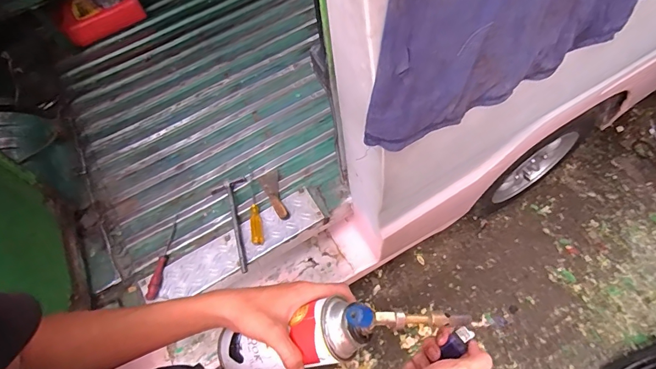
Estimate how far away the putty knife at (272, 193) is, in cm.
105.3
